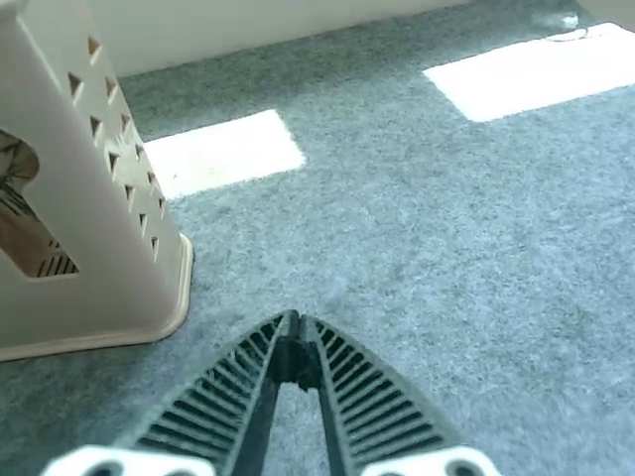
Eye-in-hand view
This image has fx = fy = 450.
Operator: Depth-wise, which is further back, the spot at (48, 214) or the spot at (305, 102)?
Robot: the spot at (305, 102)
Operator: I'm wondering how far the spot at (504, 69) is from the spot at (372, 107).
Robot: 130 mm
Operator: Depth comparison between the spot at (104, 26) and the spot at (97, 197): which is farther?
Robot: the spot at (104, 26)
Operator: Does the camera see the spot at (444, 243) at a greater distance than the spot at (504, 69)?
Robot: no
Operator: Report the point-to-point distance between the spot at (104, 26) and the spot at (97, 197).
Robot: 291 mm
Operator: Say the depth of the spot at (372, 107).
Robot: 365 mm
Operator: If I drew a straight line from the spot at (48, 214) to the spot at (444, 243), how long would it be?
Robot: 200 mm
